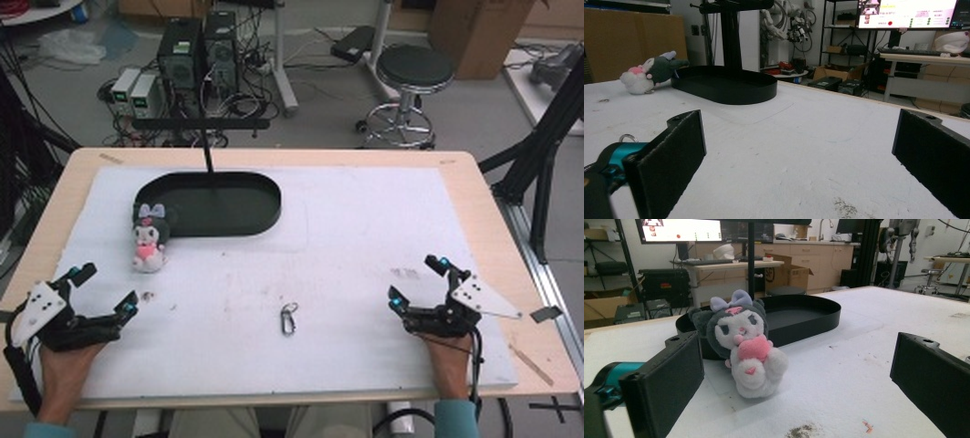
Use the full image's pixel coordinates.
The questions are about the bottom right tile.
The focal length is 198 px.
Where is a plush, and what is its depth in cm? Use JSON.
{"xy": [742, 346], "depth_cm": 17.5}
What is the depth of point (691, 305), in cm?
260.6
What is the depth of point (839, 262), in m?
3.400
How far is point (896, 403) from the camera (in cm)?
18.6
